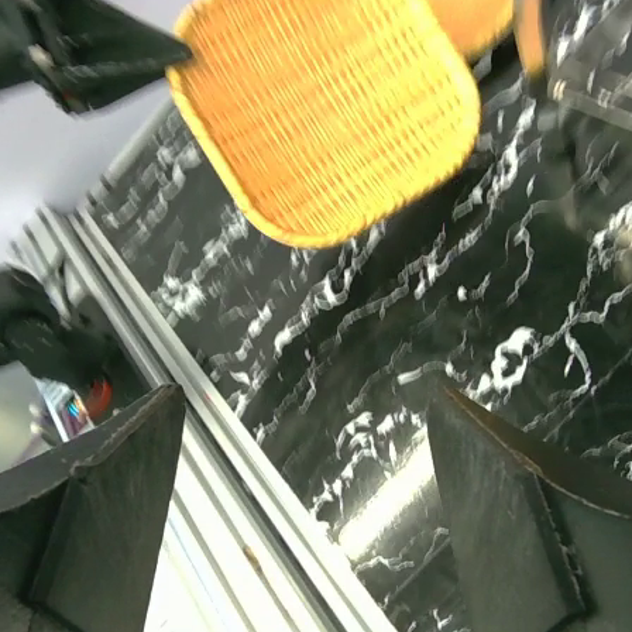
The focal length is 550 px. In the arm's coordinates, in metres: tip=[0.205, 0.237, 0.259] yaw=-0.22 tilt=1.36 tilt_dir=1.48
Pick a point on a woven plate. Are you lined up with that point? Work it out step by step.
Woven plate: pixel (327, 98)
Spot straight below the gripper: (505, 507)
Offset right in the image ≈ -0.059 m
Offset up in the image ≈ 0.277 m
Image right, in the arm's axes = (cos(yaw), sin(yaw)) = (cos(-0.22), sin(-0.22)) = (0.976, -0.218)
Image up, in the arm's axes = (-sin(yaw), cos(yaw)) = (0.218, 0.976)
Move = offset right * image right + offset up * image up = -0.059 * (0.976, -0.218) + 0.277 * (0.218, 0.976) = (0.003, 0.283) m
Goal = tip + move = (0.205, 0.237) + (0.003, 0.283) = (0.208, 0.520) m
Length of the move = sqrt(0.003^2 + 0.283^2) = 0.283 m
Lined up (within 0.02 m)? 0.283 >= 0.02, so no
